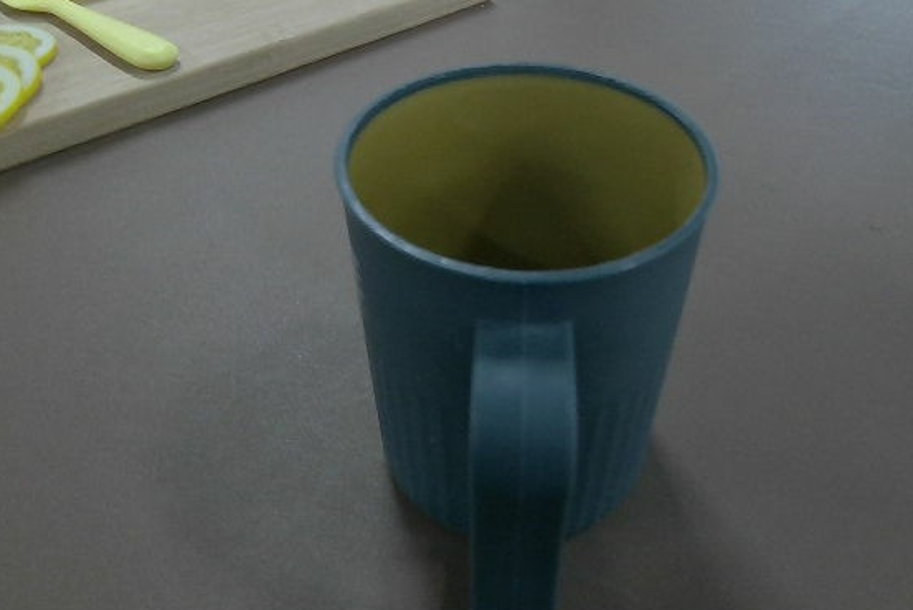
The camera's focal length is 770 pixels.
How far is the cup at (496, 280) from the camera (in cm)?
19.5
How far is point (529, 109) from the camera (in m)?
0.199
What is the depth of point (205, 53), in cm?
36.6
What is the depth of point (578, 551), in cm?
19.7
